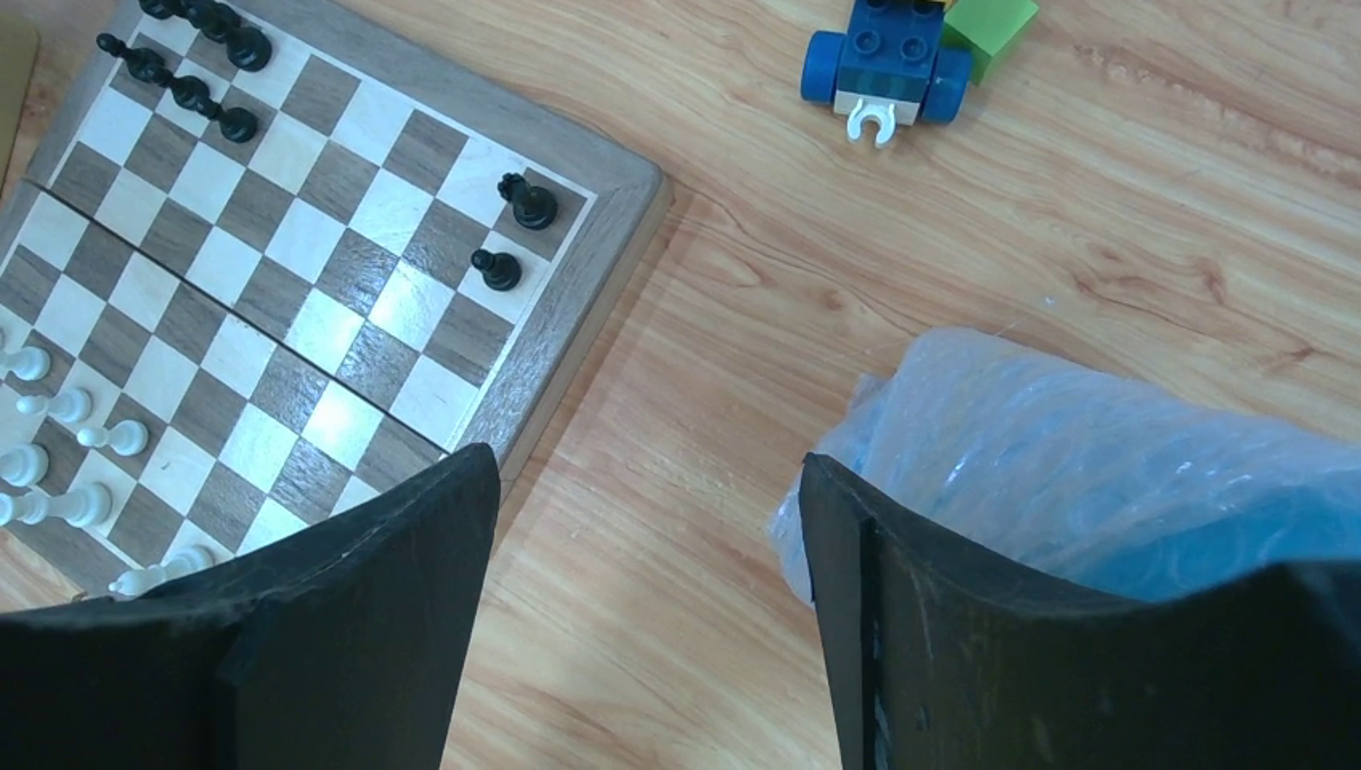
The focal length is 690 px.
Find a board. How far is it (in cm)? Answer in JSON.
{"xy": [323, 220], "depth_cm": 30.1}
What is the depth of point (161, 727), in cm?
5.7
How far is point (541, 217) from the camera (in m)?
0.276
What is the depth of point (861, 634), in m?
0.099
